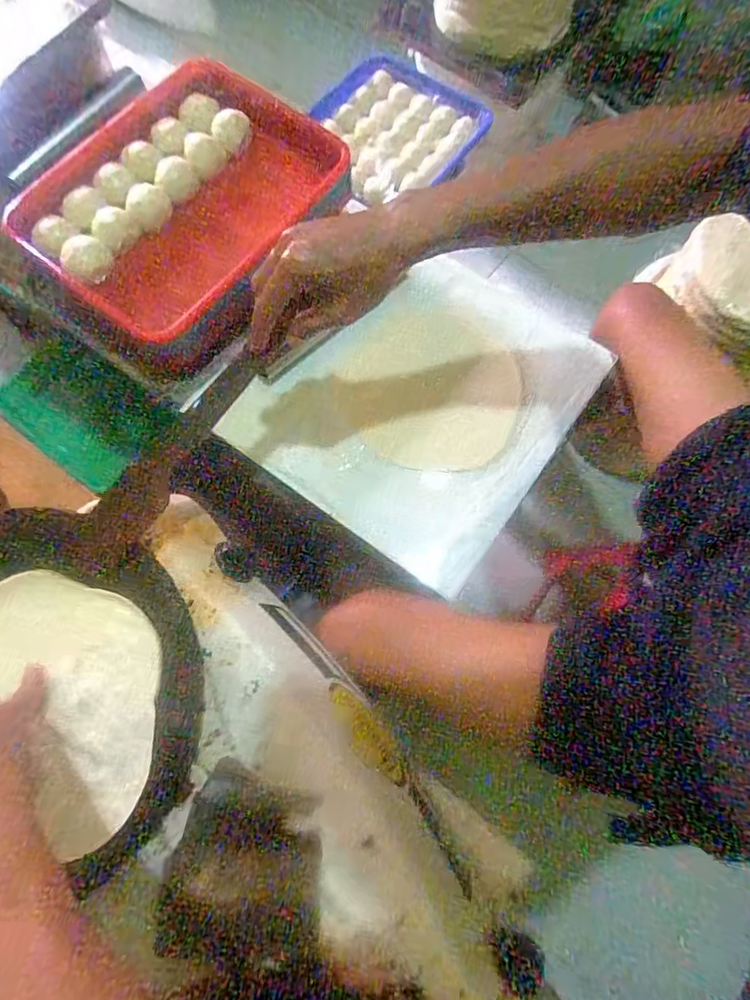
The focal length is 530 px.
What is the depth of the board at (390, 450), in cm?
66.0
